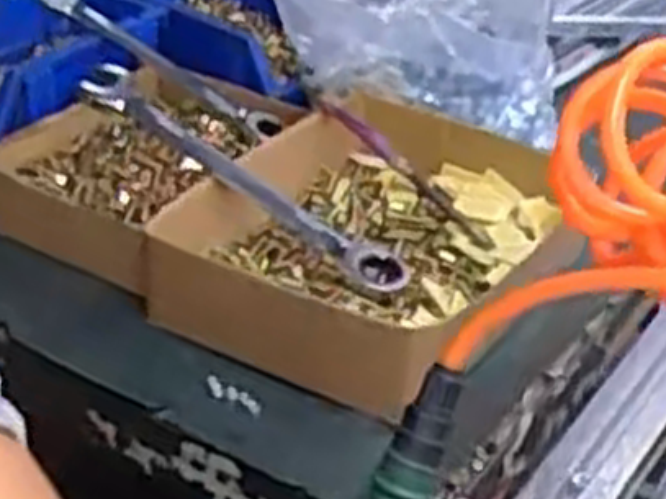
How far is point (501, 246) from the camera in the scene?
2.379 feet

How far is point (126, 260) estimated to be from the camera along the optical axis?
703mm

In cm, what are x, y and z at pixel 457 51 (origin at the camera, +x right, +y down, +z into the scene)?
(7.8, -12.5, 82.3)

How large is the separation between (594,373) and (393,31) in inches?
9.97

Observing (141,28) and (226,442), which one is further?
(141,28)

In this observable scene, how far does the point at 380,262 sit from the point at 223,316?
0.291 feet

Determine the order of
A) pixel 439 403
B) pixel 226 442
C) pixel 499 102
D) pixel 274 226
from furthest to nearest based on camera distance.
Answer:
pixel 499 102 → pixel 274 226 → pixel 226 442 → pixel 439 403

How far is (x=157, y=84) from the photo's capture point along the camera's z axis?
818mm

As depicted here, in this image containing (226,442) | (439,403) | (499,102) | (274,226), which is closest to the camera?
(439,403)

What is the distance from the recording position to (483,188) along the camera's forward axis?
2.527ft

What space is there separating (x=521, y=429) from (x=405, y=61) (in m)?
0.269

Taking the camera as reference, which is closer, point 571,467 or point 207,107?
point 571,467

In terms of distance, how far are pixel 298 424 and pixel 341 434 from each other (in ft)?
0.074

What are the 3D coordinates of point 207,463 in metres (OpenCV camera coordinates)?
(-0.060, 0.101, 0.624)

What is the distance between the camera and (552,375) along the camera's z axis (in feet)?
2.204

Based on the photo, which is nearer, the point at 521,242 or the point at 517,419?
the point at 517,419

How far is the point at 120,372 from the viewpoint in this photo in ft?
2.135

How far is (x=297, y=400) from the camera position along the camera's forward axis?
65.1cm

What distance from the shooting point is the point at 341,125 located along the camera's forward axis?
78.7 cm

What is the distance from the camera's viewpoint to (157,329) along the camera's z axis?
69.1 centimetres

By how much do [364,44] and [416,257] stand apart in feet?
0.524

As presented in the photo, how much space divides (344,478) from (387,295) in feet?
0.373

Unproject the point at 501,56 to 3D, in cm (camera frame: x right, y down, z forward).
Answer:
(10.4, -11.9, 80.3)
